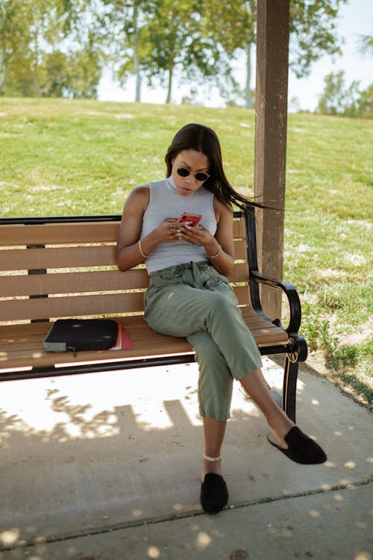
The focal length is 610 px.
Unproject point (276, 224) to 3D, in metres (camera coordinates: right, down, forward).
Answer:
(0.64, -0.40, 4.37)

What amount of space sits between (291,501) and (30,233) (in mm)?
2031

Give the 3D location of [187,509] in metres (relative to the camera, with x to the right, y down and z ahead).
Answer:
(0.01, 1.03, 2.73)

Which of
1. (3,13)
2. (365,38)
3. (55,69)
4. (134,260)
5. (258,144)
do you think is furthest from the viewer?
(55,69)

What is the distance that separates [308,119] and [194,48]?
8.67 meters

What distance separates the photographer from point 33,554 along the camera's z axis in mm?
2453

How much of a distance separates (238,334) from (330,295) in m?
3.56

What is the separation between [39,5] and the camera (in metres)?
23.3

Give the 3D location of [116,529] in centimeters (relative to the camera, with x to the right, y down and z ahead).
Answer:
(-30, 106, 260)

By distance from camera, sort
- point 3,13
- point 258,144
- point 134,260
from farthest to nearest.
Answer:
point 3,13
point 258,144
point 134,260

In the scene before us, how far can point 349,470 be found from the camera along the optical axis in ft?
10.0

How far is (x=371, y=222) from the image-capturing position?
30.3ft

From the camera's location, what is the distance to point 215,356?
8.96 ft

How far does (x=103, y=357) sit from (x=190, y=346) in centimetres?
44

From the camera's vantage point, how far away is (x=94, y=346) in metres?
2.94

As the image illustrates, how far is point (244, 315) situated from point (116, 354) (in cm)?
100

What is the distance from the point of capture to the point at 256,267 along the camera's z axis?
3.87 m

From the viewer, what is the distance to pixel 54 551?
2473mm

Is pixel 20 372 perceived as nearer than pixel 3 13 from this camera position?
Yes

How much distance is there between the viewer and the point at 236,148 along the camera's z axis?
12445 mm

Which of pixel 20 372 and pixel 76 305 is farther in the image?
pixel 76 305

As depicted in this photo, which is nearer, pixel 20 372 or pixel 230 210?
pixel 20 372

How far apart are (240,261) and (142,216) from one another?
52.9 inches
